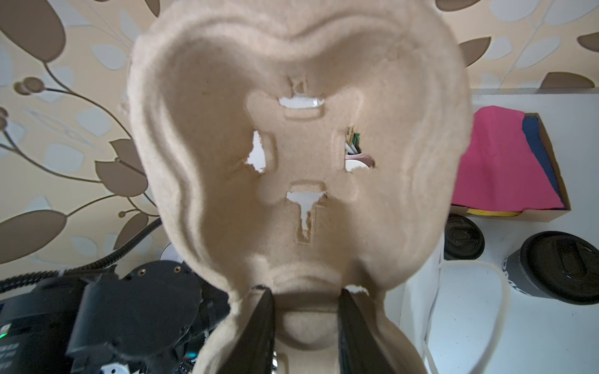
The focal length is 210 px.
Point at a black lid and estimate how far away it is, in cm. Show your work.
Location: (465, 239)
Opposite edges: (464, 259), (465, 217)
Span in pixels = √((465 - 464)² + (259 - 217)²) = 42 px
Physical span ≈ 7.7 cm
Distance = focal length · physical span / span in pixels = 210 · 7.7 / 42 = 38.5 cm
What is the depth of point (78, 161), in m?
0.48
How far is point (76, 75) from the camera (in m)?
0.42
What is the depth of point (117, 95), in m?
0.48
